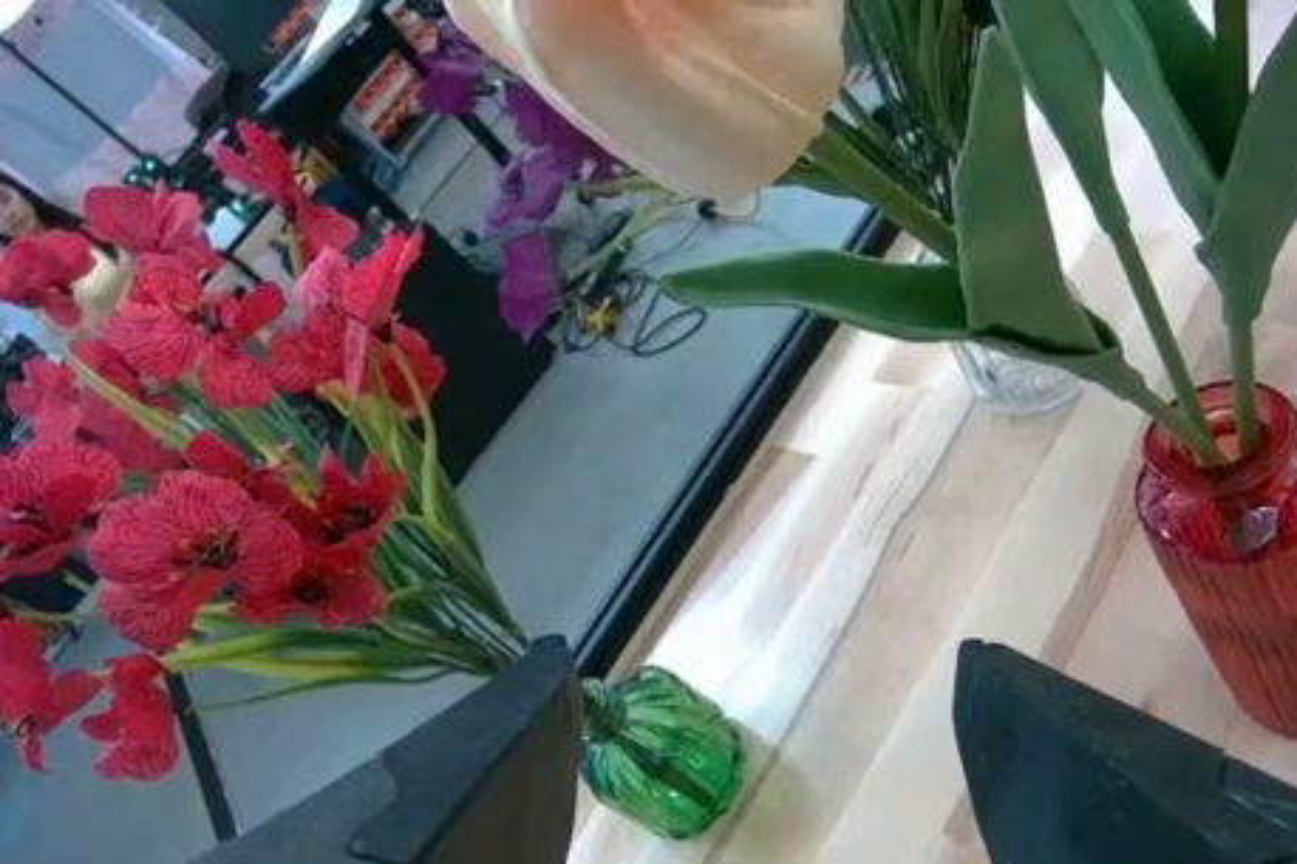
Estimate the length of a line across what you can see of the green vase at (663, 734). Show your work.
Physical span ≈ 7.3 cm
Edge pixels: (660, 834), (666, 672)
Apparent span = √((666 - 660)² + (834 - 672)²) = 162 px
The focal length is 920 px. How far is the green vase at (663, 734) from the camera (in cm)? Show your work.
Distance from the camera = focal length · physical span / apparent span = 920 · 7.3 / 162 = 41.5 cm
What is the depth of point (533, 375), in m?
2.900
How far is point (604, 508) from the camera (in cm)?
227.5
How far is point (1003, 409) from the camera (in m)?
0.451
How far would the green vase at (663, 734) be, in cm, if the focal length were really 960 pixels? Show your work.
Distance from the camera = focal length · physical span / apparent span = 960 · 7.3 / 162 = 43.3 cm
